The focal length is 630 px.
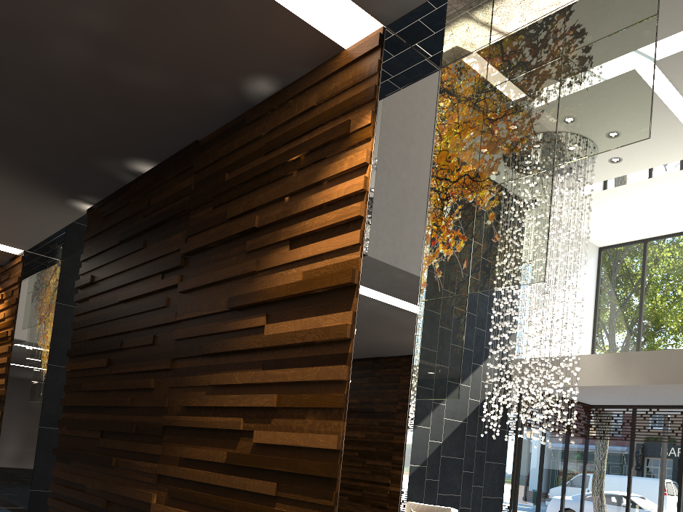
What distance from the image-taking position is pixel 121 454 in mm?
3230

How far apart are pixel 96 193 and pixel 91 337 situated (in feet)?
3.04

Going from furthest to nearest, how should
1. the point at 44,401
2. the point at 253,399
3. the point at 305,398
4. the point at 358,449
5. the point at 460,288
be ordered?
the point at 44,401 > the point at 460,288 > the point at 253,399 > the point at 305,398 > the point at 358,449

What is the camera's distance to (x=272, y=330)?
2.45m

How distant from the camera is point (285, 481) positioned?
215cm

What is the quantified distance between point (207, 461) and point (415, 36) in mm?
1824

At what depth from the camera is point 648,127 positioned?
9.62 ft

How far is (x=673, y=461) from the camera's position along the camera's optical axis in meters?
10.3

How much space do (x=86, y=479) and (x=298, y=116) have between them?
7.77ft

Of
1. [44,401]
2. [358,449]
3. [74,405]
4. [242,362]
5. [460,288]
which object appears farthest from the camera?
[44,401]

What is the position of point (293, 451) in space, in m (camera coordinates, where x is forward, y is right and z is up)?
(2.17, -0.17, -0.69)

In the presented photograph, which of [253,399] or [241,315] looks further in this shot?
[241,315]

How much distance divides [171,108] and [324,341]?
151 cm

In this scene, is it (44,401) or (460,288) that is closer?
(460,288)

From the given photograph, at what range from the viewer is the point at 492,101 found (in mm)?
3682

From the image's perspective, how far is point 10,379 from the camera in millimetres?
5277

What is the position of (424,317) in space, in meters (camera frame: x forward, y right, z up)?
(3.57, 0.47, -0.34)

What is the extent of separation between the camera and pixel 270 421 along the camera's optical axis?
2307 mm

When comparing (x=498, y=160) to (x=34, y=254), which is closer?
(x=498, y=160)

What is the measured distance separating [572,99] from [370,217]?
1559 mm

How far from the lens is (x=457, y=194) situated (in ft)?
12.0

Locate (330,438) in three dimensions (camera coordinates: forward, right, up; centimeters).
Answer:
(201, -4, -59)

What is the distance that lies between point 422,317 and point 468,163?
0.87 metres
